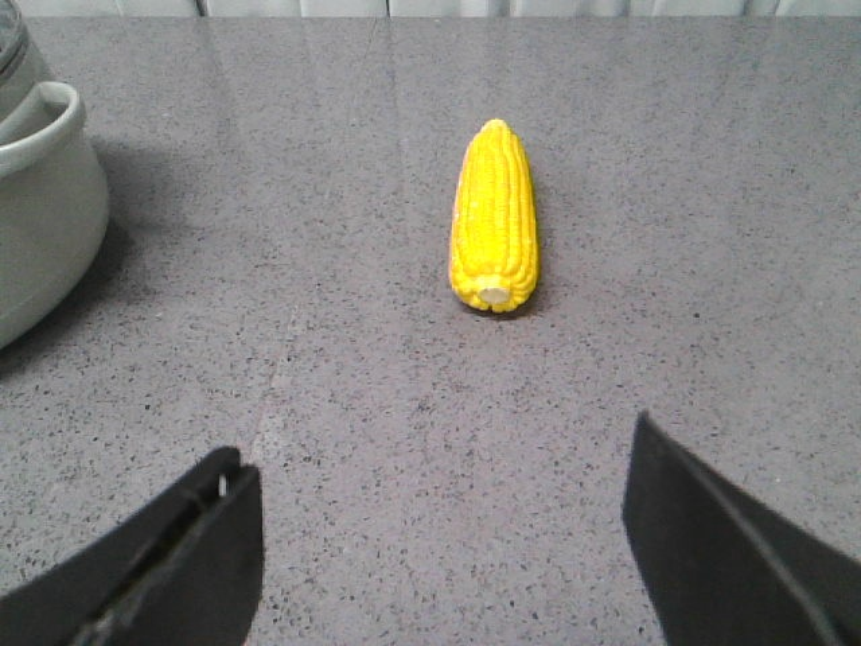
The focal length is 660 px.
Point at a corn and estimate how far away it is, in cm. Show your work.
Location: (494, 241)
Opposite edges: (453, 213), (534, 217)
Span in pixels = √((534 − 453)² + (217 − 213)²) = 81 px
Real span ≈ 4.8 cm
Depth = focal length × real span ÷ span in pixels = 660 × 4.8 ÷ 81 = 39.1 cm
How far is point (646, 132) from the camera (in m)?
0.52
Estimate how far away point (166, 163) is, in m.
0.51
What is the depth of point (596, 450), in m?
0.33
